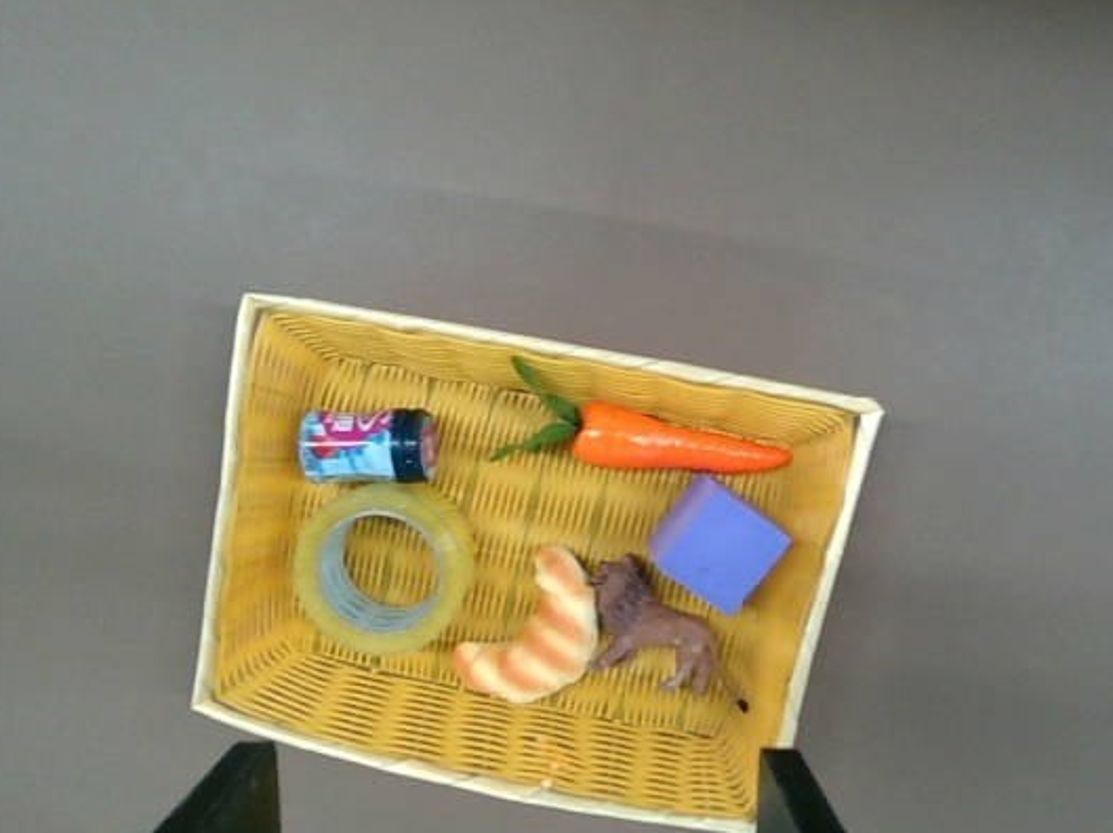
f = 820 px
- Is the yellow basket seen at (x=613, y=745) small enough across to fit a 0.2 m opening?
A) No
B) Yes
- A
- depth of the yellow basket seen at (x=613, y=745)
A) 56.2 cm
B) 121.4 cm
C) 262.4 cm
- A
